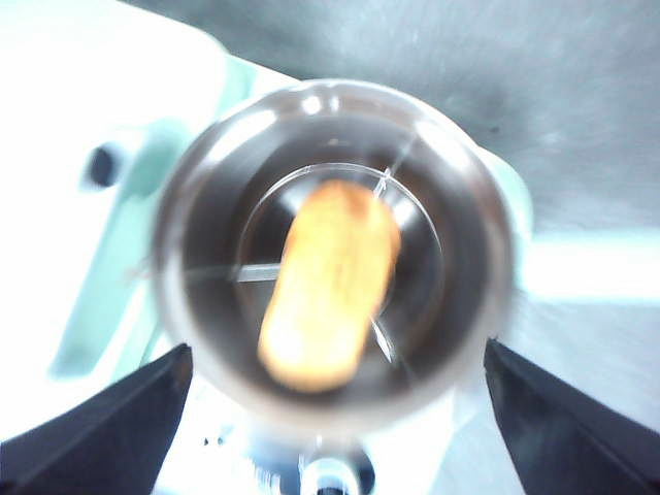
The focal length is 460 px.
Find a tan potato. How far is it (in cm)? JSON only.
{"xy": [327, 286], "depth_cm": 19.4}
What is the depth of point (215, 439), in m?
0.271
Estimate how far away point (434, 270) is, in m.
0.220
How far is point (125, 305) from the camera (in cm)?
25.4
